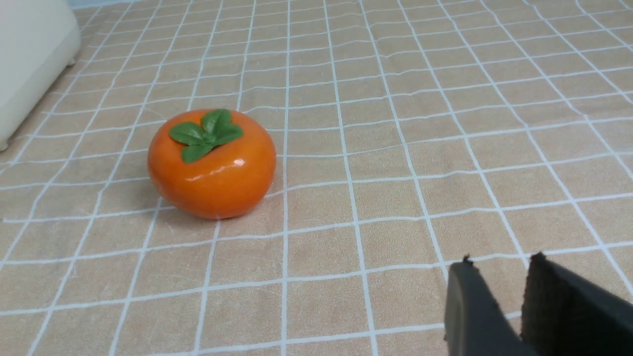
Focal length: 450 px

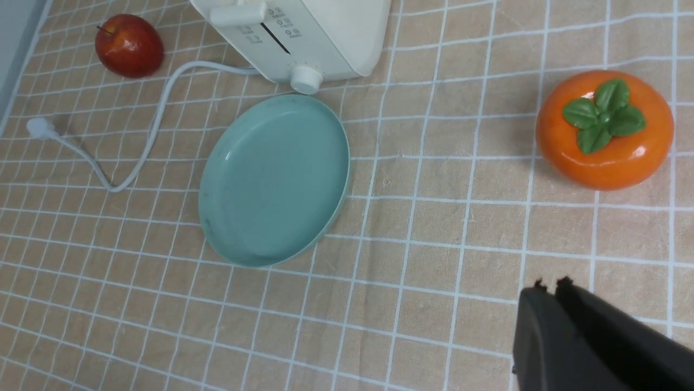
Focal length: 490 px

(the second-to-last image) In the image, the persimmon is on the left.
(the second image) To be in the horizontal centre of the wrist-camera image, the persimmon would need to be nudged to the left.
